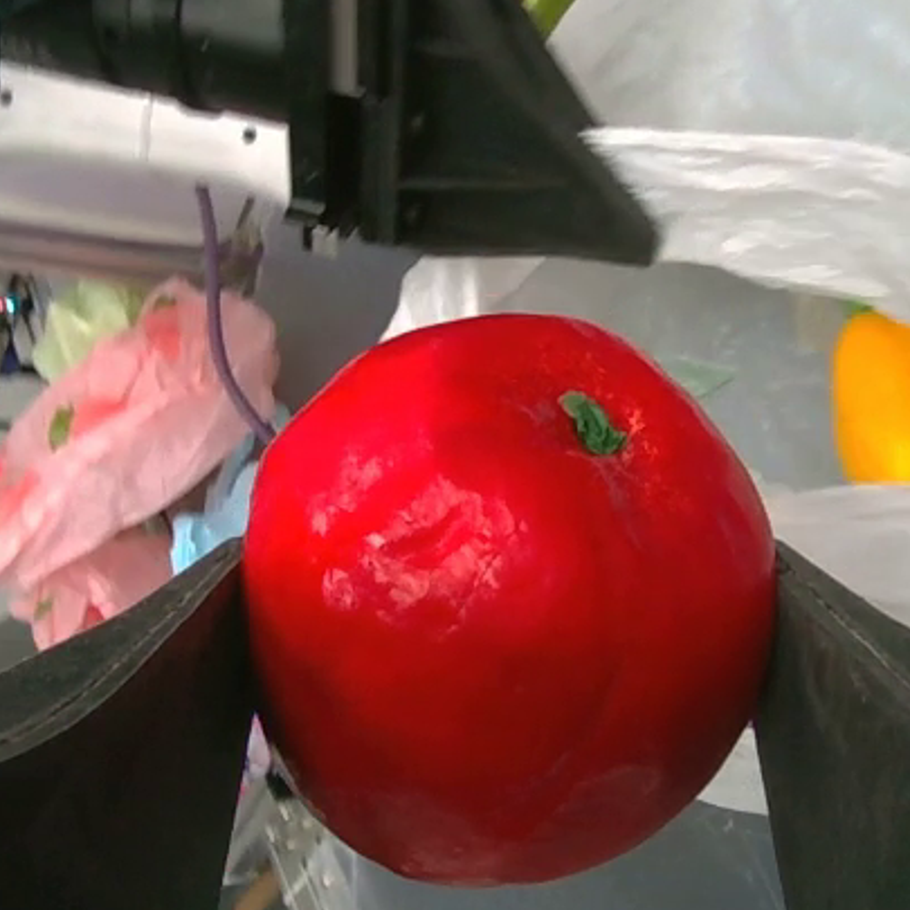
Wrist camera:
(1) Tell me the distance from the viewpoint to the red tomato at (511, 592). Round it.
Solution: Maybe 11 centimeters.
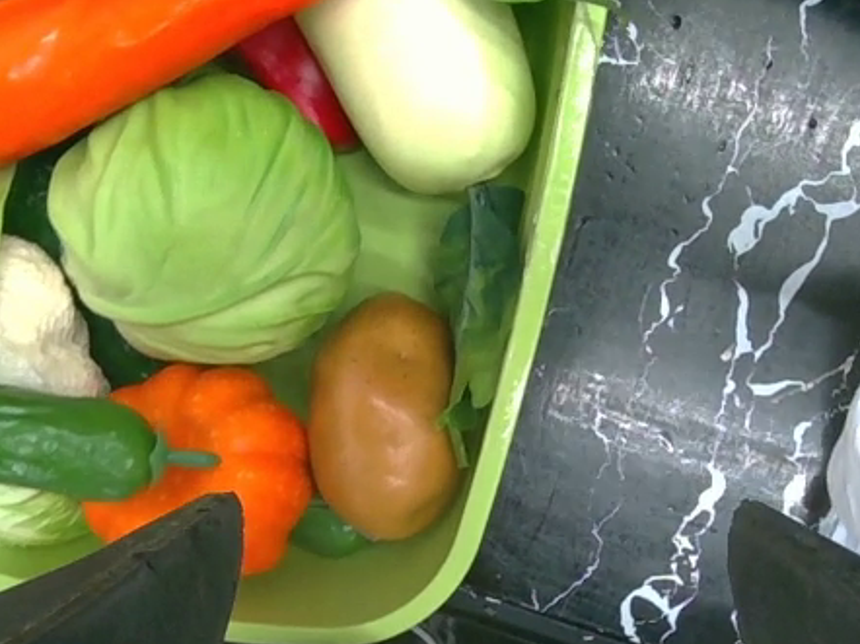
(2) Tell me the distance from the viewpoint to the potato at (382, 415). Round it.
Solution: Maybe 29 centimeters.
